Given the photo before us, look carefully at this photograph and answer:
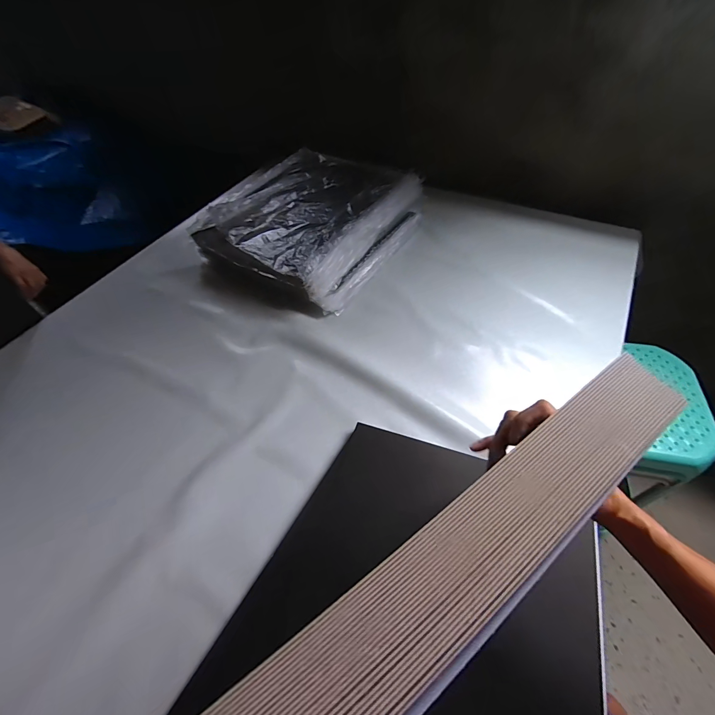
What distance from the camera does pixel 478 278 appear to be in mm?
840

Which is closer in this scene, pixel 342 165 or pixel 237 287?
pixel 237 287

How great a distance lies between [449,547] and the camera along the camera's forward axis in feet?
0.468

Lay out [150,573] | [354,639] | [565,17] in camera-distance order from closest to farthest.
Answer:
[354,639] < [150,573] < [565,17]

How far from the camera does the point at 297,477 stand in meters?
0.571

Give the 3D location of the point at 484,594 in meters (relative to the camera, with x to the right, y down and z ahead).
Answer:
(0.052, 0.097, 0.132)

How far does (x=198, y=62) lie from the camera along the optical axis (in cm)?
137.1

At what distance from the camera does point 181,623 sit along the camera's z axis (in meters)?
0.469

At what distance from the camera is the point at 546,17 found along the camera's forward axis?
0.770 metres

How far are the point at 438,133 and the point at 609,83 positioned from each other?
1.601ft

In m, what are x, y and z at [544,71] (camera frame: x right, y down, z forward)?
(0.494, -0.756, 0.849)

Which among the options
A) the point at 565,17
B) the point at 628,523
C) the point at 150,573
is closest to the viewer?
the point at 628,523

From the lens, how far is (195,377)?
69.0cm

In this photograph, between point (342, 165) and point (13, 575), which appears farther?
point (342, 165)

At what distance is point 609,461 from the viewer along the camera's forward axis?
0.516 ft

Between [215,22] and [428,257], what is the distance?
4.466 ft

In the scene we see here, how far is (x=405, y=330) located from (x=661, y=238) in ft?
3.727

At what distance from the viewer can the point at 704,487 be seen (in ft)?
4.086

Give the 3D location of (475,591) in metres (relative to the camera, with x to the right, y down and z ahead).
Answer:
(0.048, 0.096, 0.132)

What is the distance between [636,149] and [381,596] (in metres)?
1.273

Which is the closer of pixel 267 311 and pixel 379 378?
pixel 379 378

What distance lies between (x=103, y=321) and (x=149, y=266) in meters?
0.198

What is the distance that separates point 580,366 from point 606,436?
21.34 inches
